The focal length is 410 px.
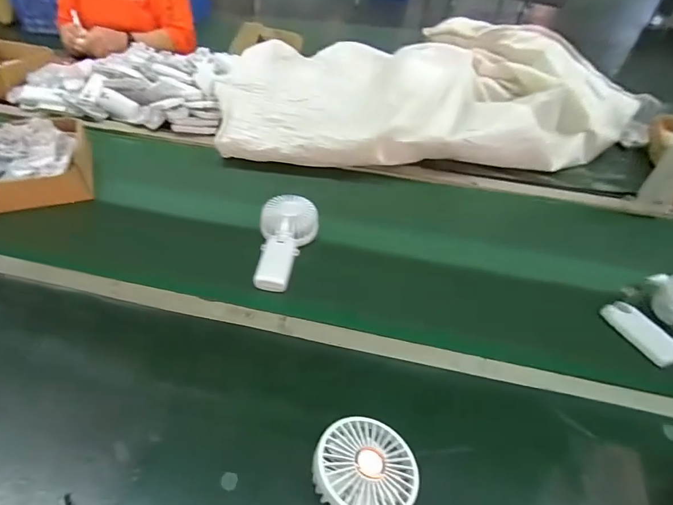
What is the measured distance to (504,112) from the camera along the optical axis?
2.724ft

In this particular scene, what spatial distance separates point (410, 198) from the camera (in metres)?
0.90

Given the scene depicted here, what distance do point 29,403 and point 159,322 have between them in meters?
0.16

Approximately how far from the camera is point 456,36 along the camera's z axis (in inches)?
35.13

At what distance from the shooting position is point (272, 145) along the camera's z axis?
778 mm

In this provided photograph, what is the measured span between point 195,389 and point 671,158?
82.1 centimetres

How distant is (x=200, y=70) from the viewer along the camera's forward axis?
0.94 m

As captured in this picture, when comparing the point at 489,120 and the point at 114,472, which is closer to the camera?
the point at 114,472

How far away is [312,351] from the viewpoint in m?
0.49

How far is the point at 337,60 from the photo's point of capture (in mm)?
953

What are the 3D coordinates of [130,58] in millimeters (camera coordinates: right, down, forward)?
(-480, -444, 946)

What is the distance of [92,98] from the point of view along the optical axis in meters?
0.89

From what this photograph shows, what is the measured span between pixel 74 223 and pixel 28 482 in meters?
0.46

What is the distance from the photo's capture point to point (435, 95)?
32.74 inches

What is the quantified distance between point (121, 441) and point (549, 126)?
2.917 ft

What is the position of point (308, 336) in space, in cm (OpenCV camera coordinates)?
(-3.8, 10.8, 51.1)

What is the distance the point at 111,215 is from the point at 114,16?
0.86 meters

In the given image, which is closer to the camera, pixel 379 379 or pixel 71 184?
pixel 379 379

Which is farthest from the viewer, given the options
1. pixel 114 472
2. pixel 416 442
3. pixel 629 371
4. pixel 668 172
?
pixel 668 172

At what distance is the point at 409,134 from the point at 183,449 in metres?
0.64

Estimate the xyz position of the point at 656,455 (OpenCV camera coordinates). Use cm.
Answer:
(32.6, 21.3, 45.5)

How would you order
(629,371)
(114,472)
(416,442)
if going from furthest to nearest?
(629,371), (416,442), (114,472)

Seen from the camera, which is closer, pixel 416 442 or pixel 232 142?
pixel 416 442
